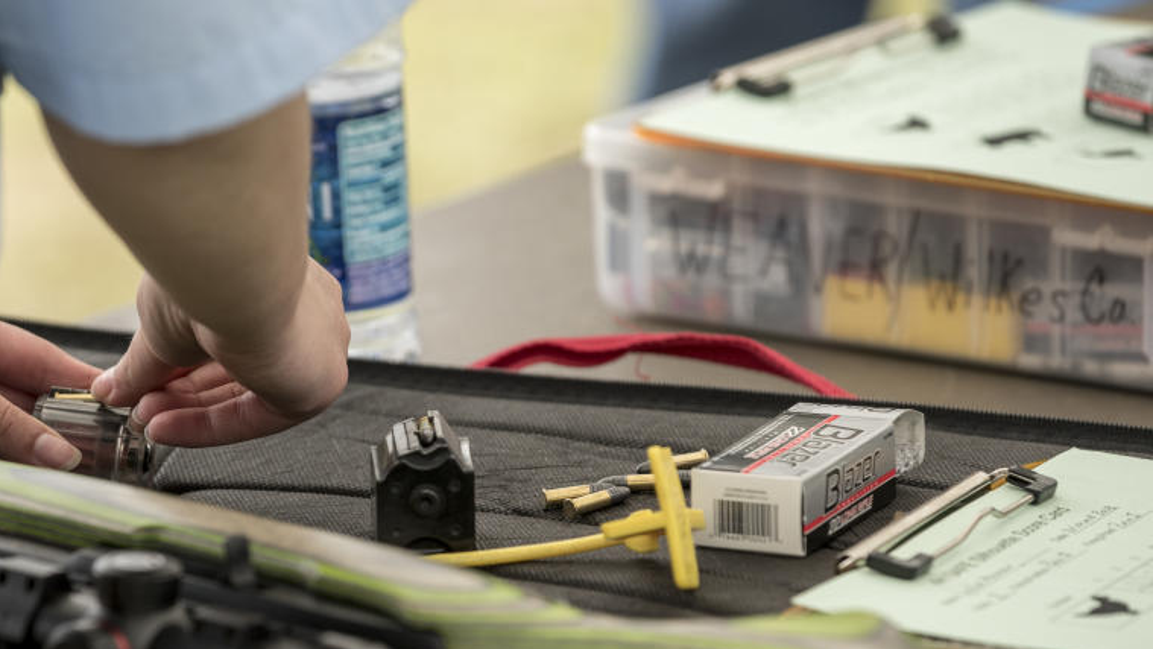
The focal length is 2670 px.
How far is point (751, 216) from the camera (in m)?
1.337
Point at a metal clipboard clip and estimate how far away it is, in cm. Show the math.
Pixel: (827, 50)
Endpoints: (711, 84), (954, 20)
Span in the image = sqrt((954 - 711)^2 + (84 - 20)^2) = 251 px
Physical span ≈ 13.5 cm
Distance = focal length * physical span / span in the image = 2670 * 13.5 / 251 = 143.6 cm
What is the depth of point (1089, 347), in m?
1.245
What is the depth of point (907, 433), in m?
1.071
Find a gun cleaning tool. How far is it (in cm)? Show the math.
Pixel: (623, 531)
Endpoints: (432, 558), (702, 516)
Span in the image = sqrt((702 - 432)^2 + (558 - 516)^2) = 273 px
Physical span ≈ 10.2 cm
Distance = focal length * physical span / span in the image = 2670 * 10.2 / 273 = 99.8 cm
